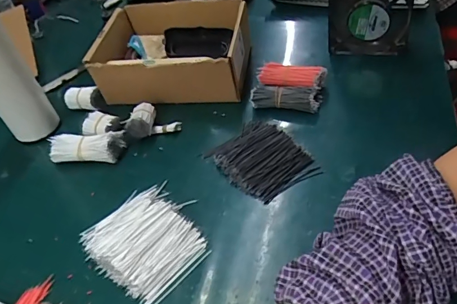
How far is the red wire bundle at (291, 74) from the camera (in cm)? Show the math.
Edge pixels: (257, 72), (324, 78)
Physical span ≈ 9.9 cm
Span in pixels = √((324 − 257)² + (78 − 72)²) = 67 px
Focal length ≈ 400 px
Distance = focal length × physical span / span in pixels = 400 × 9.9 / 67 = 59.1 cm
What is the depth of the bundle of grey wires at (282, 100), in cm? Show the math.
Edge pixels: (250, 97), (322, 100)
Physical span ≈ 10.3 cm
Span in pixels = √((322 − 250)² + (100 − 97)²) = 72 px
Distance = focal length × physical span / span in pixels = 400 × 10.3 / 72 = 57.2 cm
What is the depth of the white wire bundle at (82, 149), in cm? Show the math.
Edge pixels: (50, 151), (126, 146)
Physical span ≈ 10.3 cm
Span in pixels = √((126 − 50)² + (151 − 146)²) = 76 px
Distance = focal length × physical span / span in pixels = 400 × 10.3 / 76 = 54.2 cm
